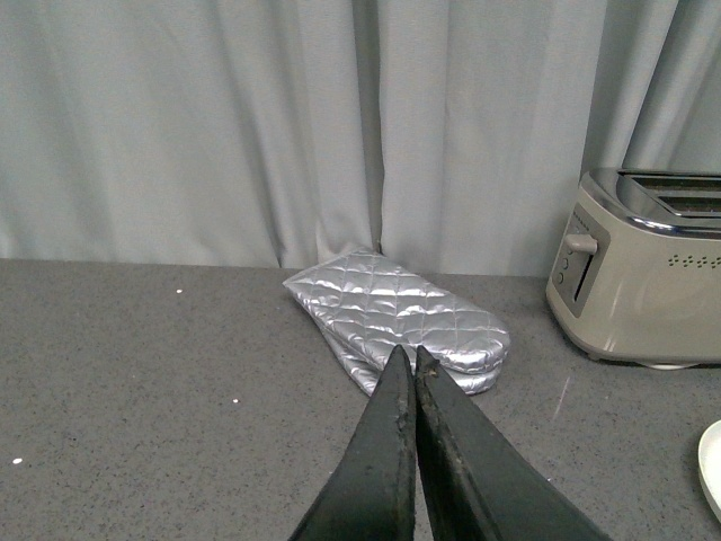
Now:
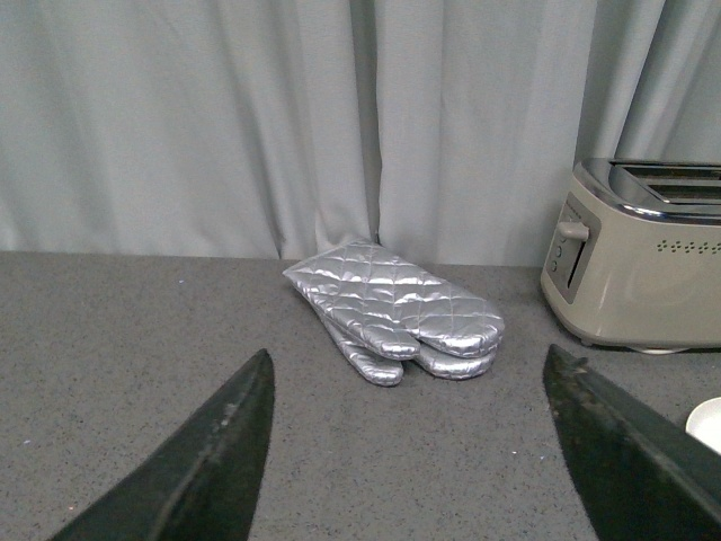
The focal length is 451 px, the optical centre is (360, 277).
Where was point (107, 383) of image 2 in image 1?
[102, 398]
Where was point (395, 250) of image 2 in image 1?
[398, 260]
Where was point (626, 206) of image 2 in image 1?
[636, 219]
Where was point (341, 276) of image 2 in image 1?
[343, 287]
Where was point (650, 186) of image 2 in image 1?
[660, 198]
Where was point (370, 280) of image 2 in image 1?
[371, 291]
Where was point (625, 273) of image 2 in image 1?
[635, 287]
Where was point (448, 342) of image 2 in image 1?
[452, 357]
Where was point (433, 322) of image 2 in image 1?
[436, 337]
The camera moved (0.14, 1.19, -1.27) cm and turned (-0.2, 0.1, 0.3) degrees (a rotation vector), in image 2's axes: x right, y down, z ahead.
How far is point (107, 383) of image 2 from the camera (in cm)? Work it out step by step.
Match in image 1: (102, 398)
Lens distortion: small
Without the rotation = (102, 398) rotated by (0.2, -0.1, -0.3) degrees = (102, 398)
Parallax in y = 398 − 383 = 15 px
Pixels from centre = 398 − 277 = 121 px
Depth = (focal length × move down − pixels from centre × move ahead) ÷ parallax = (451 × 1.19 − 121 × (-1.27)) ÷ 15 = (536.69 − (-153.67)) ÷ 15 = 690.36 ÷ 15 = 46.0 cm
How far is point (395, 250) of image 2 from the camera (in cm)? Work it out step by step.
Match in image 1: (398, 260)
Lens distortion: small
Without the rotation = (398, 260) rotated by (0.2, -0.1, -0.3) degrees = (397, 258)
Parallax in y = 258 − 250 = 8 px, too small to triangulate
Depth by eye ≈ 67.7 cm
